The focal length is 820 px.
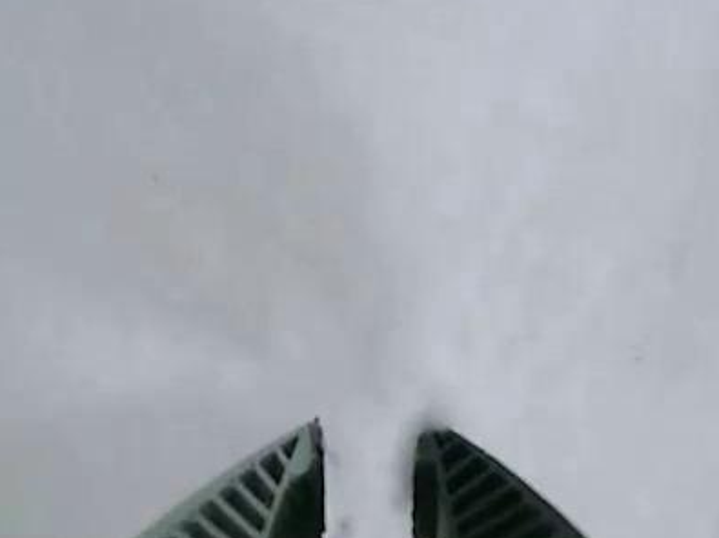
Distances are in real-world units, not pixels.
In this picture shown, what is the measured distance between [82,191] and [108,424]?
4.1cm

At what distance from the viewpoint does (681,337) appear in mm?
141

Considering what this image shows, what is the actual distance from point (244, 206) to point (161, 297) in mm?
22

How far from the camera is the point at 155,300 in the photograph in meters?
0.142

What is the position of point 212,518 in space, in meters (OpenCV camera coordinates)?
(-0.019, 0.032, 0.104)

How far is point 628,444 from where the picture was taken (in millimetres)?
144

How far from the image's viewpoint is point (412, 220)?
0.139 meters

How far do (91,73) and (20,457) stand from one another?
0.068 meters

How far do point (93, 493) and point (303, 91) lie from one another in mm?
80

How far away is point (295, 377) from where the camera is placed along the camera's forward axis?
0.470 feet

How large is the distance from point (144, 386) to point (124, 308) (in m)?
0.014

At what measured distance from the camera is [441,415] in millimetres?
144

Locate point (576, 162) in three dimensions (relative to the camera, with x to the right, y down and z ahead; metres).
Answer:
(0.036, -0.018, 0.138)

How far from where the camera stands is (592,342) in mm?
141

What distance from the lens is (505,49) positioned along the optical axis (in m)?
0.136

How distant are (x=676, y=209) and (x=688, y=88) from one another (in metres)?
0.020

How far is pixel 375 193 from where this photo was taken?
0.139m

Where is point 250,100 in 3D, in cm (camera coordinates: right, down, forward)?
(-1.8, -2.8, 13.7)
